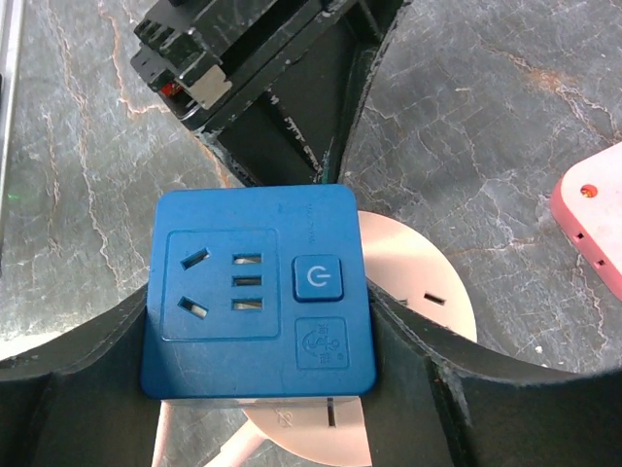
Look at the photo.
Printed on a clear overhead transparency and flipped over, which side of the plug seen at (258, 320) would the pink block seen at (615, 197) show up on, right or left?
left
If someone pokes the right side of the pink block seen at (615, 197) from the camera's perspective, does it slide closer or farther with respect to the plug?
closer
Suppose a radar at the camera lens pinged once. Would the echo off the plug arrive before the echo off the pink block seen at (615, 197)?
yes
